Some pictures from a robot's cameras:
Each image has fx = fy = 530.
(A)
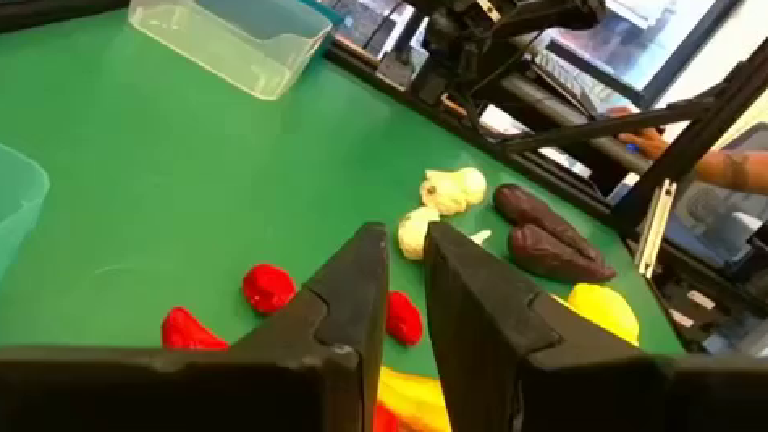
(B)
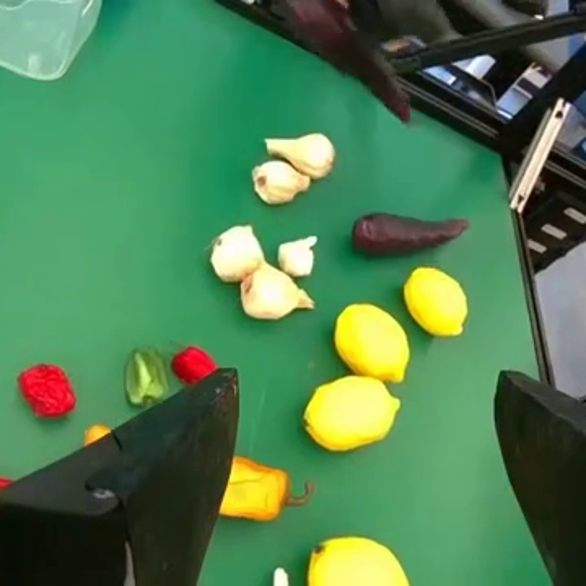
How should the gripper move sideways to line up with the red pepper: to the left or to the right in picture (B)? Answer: left
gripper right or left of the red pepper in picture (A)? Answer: right
